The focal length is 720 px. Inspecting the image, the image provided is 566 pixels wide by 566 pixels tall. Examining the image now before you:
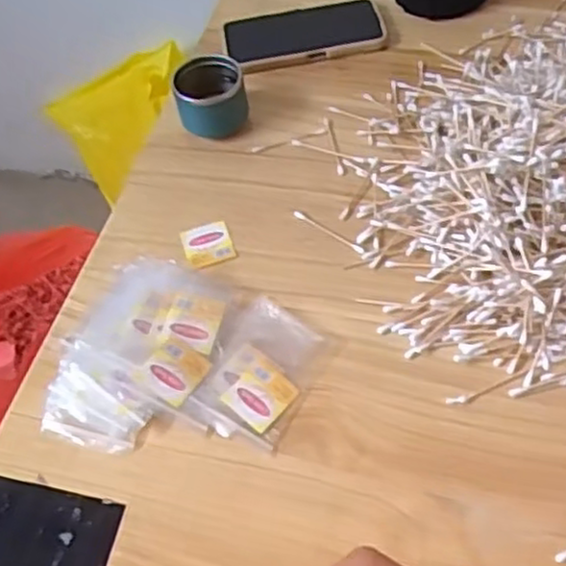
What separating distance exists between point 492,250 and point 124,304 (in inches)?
10.99

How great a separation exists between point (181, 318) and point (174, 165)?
0.18 metres

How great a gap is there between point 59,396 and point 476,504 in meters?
0.29

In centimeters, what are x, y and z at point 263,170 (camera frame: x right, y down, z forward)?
(-1.7, -10.1, 64.1)

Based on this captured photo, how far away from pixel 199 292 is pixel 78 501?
16.8 cm

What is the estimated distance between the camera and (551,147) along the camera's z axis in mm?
511

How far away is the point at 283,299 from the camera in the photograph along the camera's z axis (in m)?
0.55

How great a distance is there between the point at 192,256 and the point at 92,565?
24.4 cm

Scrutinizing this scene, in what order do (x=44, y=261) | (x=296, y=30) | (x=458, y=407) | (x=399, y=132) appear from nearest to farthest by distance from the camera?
(x=458, y=407) → (x=399, y=132) → (x=296, y=30) → (x=44, y=261)

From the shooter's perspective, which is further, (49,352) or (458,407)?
(49,352)

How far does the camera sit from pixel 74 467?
1.626 ft

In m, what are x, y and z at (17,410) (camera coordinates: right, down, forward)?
(-0.193, 0.093, 0.530)

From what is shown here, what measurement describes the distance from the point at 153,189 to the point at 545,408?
14.72 inches

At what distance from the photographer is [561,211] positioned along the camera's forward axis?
524mm

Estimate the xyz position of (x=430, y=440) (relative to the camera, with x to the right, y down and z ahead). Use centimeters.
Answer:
(9.8, 10.5, 47.8)

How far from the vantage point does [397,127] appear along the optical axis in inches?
25.49

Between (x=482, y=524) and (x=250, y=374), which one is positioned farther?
(x=250, y=374)

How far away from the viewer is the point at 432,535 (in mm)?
443

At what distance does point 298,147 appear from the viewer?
652 mm

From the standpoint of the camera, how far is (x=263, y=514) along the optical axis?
46.4 centimetres

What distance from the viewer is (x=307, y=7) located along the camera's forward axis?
774 mm

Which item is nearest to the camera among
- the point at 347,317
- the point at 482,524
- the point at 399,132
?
the point at 482,524
